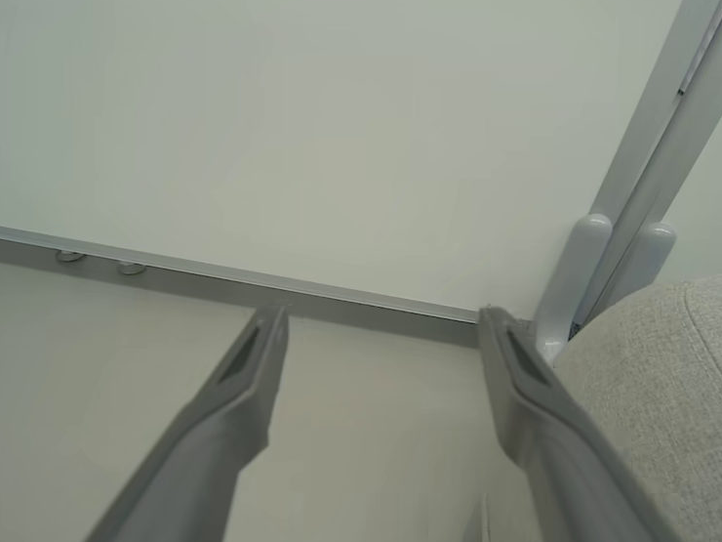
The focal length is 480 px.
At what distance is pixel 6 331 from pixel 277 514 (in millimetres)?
408

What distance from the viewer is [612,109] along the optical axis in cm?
44.0

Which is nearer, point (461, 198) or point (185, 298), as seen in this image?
point (461, 198)

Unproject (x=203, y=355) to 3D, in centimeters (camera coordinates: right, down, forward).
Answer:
(-19.1, 10.4, 58.3)

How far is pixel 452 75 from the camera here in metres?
0.439

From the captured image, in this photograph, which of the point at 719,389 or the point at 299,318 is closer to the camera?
the point at 719,389

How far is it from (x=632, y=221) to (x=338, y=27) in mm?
355

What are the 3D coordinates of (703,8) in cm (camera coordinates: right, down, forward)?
(28.5, -21.8, 38.7)

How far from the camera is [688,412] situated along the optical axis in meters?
0.195

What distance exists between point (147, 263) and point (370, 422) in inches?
13.47

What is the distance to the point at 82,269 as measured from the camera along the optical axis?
683mm

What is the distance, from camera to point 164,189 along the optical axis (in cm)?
54.4

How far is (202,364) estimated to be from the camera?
574 millimetres

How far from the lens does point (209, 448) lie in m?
0.076

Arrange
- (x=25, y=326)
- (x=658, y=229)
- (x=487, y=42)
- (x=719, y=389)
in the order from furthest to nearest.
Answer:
1. (x=25, y=326)
2. (x=658, y=229)
3. (x=487, y=42)
4. (x=719, y=389)

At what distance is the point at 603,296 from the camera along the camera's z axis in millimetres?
552

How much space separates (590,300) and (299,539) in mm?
408

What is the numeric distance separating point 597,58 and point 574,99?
0.124 ft

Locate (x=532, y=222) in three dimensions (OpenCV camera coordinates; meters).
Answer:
(0.184, -0.052, 0.512)

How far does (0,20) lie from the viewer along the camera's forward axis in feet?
1.500

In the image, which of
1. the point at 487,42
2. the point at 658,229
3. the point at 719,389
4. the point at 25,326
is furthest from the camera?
the point at 25,326

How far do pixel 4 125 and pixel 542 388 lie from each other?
636mm

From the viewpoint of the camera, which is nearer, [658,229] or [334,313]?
[658,229]
